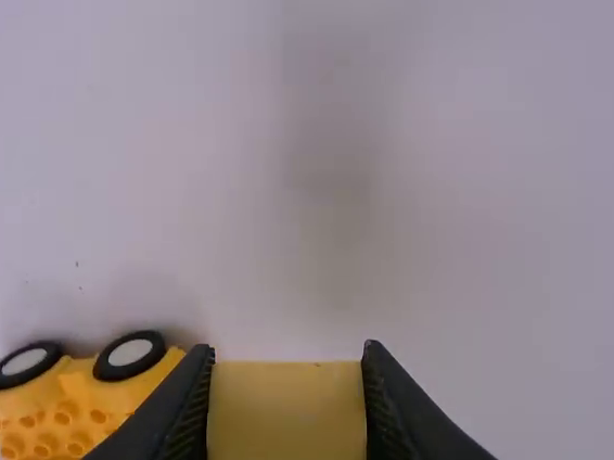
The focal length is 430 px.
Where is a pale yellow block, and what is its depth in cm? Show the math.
Position in the image: (280, 414)
Endpoints: (208, 414), (363, 414)
Apparent span = 363 - 208 = 155 px
Real span ≈ 3.0 cm
Depth = focal length * real span / apparent span = 430 * 3.0 / 155 = 8.3 cm
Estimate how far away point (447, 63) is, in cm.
13.5
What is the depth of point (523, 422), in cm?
17.4
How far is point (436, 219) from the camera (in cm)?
15.1
